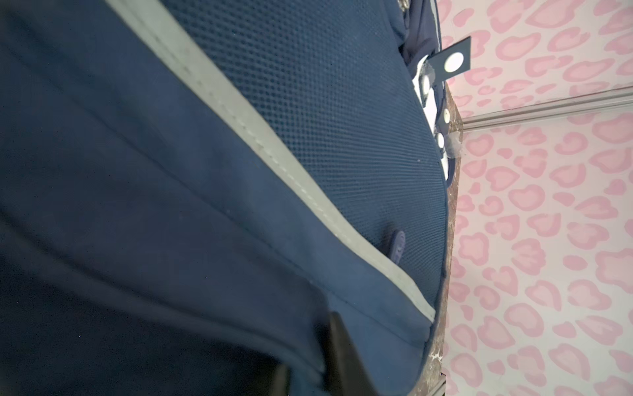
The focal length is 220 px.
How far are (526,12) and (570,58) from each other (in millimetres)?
179

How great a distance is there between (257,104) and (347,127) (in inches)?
1.75

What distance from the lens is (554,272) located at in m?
0.555

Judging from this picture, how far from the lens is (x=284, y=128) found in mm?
74

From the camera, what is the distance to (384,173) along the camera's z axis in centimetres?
12.1

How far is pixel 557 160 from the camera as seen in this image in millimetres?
595

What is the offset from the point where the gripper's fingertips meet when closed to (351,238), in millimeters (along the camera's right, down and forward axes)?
(19, -35, 2)

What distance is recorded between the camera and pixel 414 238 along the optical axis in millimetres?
151

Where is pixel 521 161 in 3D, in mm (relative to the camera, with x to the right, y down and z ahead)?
(622, -99, 643)

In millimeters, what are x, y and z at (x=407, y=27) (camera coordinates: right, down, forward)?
(71, -113, 157)

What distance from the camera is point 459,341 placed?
64.5 centimetres

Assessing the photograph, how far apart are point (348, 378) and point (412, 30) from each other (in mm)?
199

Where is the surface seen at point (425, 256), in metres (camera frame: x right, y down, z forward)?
(0.086, 0.041, 0.162)

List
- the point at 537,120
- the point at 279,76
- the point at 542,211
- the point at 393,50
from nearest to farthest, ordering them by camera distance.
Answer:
the point at 279,76
the point at 393,50
the point at 542,211
the point at 537,120

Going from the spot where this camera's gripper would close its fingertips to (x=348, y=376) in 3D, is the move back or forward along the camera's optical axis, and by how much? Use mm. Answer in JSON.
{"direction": "back", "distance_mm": 33}

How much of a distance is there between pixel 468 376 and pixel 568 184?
1.797 feet

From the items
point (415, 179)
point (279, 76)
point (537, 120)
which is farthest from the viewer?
point (537, 120)

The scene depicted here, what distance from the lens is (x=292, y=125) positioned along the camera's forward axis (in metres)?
0.077

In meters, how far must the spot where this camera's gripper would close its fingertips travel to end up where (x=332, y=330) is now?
0.019

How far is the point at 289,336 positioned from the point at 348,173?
64 millimetres

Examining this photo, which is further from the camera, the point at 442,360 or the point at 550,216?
the point at 442,360

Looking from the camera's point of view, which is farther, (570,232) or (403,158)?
(570,232)

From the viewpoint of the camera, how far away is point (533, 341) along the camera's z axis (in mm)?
552

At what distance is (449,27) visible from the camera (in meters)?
0.474

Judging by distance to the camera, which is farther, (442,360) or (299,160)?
(442,360)

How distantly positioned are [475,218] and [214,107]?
2.746ft

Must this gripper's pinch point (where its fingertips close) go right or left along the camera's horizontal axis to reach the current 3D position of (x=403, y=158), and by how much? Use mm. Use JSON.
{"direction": "right", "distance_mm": 59}
